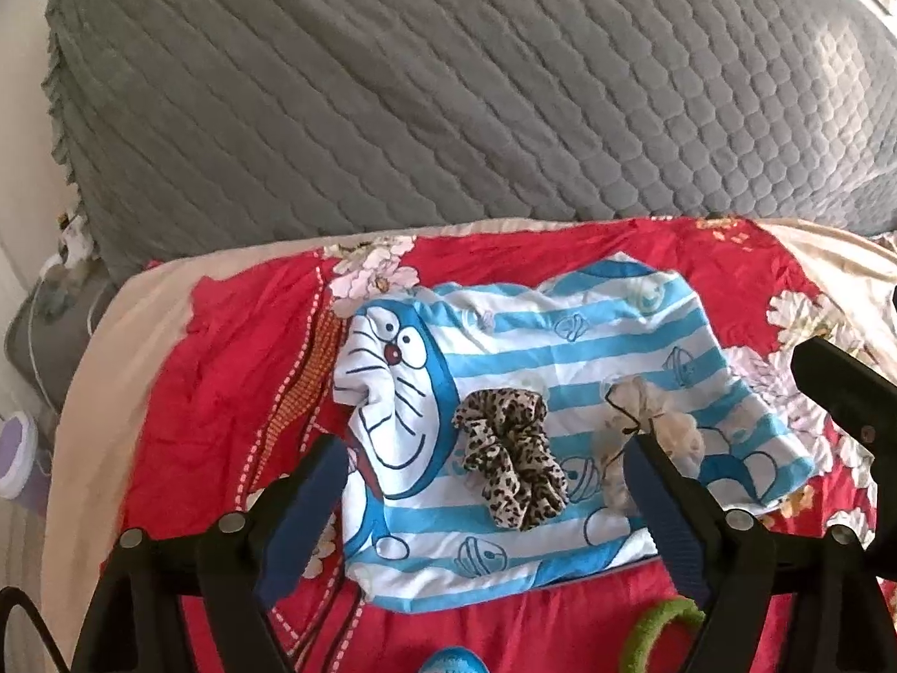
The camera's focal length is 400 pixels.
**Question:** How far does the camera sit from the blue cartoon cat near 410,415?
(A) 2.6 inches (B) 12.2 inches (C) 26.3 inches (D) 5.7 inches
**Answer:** B

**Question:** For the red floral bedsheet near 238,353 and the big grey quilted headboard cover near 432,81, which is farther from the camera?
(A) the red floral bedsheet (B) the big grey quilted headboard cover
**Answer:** B

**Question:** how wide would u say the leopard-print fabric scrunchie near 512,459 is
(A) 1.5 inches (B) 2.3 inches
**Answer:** B

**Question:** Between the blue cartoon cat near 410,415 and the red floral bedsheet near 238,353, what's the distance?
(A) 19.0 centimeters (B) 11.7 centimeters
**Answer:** A

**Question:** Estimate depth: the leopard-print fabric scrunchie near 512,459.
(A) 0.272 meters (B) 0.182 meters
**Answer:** A

